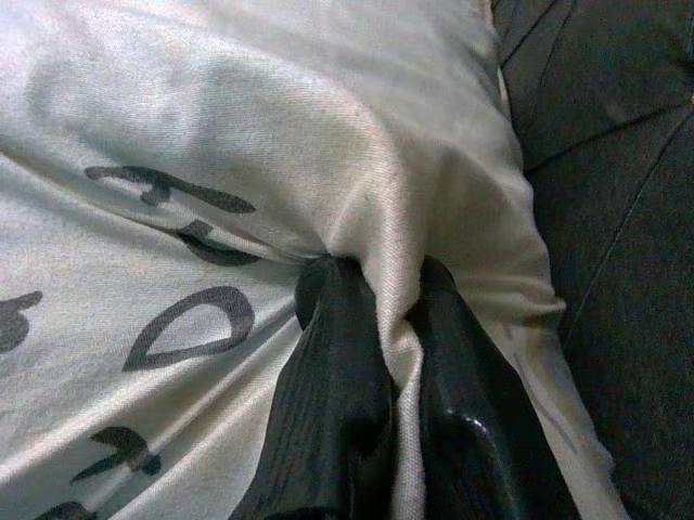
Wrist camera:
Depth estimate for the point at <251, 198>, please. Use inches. 3.5
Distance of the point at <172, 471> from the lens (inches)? 3.3
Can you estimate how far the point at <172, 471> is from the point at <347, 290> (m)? 0.051
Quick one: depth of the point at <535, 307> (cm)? 13.8
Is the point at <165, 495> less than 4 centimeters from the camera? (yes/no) no
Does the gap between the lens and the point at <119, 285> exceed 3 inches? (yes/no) yes
